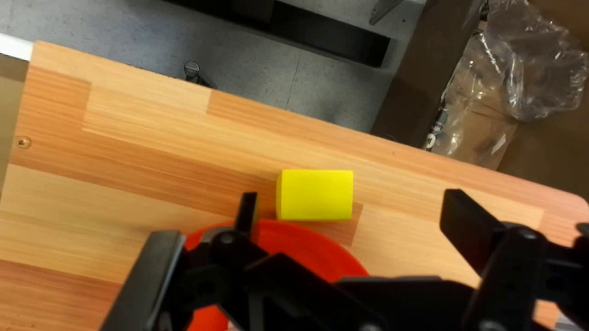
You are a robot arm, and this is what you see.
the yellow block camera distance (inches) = 8
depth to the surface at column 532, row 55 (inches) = 30
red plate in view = True.
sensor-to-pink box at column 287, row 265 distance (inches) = Not in the image.
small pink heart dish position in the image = No small pink heart dish in view.
